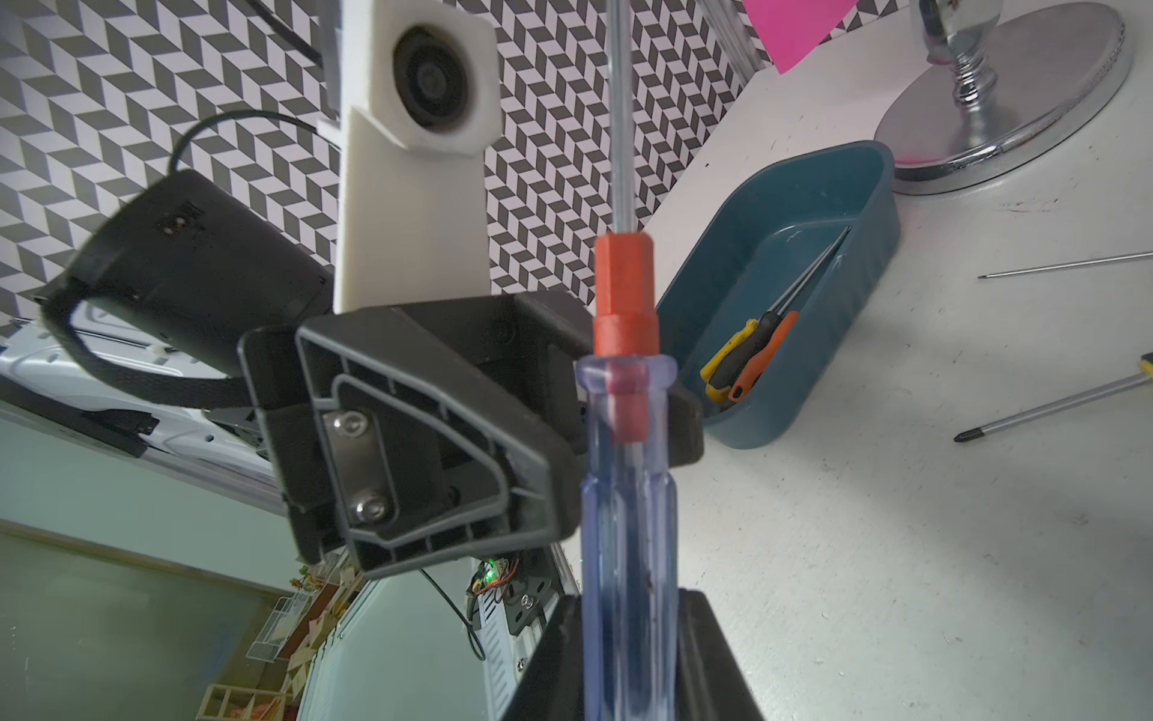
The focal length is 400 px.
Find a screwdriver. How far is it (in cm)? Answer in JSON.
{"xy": [750, 346], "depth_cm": 33.0}
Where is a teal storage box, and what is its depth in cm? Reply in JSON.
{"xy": [786, 214], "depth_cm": 37.9}
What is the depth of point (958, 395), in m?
0.227
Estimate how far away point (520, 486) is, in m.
0.077
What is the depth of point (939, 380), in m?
0.237
